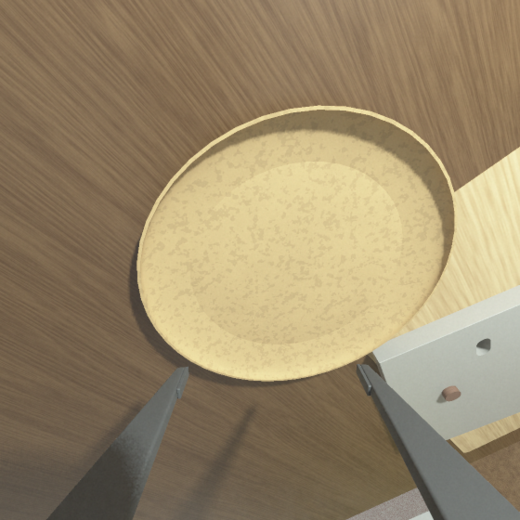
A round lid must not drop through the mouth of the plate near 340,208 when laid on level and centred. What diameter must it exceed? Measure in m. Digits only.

0.195

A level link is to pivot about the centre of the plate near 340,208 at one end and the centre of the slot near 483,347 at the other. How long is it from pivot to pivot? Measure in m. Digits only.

0.188

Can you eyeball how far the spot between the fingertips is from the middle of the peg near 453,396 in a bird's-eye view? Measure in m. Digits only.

0.230

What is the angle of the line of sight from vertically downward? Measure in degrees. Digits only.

35

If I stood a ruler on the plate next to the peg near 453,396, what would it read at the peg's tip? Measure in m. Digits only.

0.006

